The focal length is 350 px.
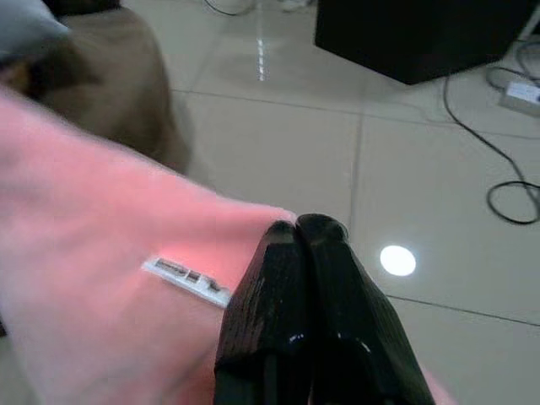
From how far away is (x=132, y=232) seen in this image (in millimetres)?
122

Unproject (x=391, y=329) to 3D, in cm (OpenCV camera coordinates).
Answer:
(2.1, 2.2, 6.1)

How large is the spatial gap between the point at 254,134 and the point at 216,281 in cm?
91.9

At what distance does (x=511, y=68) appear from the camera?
1.120m

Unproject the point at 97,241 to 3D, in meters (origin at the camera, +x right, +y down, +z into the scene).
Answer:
(-0.062, 0.014, 0.122)

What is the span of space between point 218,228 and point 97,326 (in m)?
0.048

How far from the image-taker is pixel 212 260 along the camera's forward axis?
0.362 feet

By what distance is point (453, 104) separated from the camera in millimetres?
1040

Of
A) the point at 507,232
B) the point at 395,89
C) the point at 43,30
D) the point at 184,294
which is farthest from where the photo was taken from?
the point at 395,89

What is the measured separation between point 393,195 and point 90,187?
33.01 inches

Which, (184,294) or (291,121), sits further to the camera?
(291,121)

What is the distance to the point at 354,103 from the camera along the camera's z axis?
105.5 cm

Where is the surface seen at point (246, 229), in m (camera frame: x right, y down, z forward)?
(-0.008, 0.008, 0.111)

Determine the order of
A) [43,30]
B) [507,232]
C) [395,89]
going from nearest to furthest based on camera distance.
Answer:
1. [43,30]
2. [507,232]
3. [395,89]

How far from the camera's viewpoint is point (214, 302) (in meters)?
0.100

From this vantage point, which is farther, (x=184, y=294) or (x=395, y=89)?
(x=395, y=89)

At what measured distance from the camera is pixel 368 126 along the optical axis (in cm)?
100.1

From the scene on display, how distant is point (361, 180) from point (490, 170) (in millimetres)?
346

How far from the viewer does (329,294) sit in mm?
61

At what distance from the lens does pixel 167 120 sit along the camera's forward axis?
807 mm

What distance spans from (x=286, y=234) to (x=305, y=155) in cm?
88.1

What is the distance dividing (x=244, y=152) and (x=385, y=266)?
18.71 inches

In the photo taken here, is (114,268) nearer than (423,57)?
Yes
